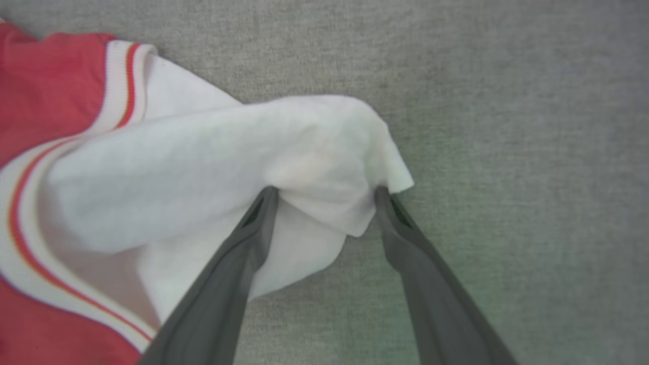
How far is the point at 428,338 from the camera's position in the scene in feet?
0.20

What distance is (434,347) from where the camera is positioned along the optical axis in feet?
0.19

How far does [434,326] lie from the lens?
60 millimetres
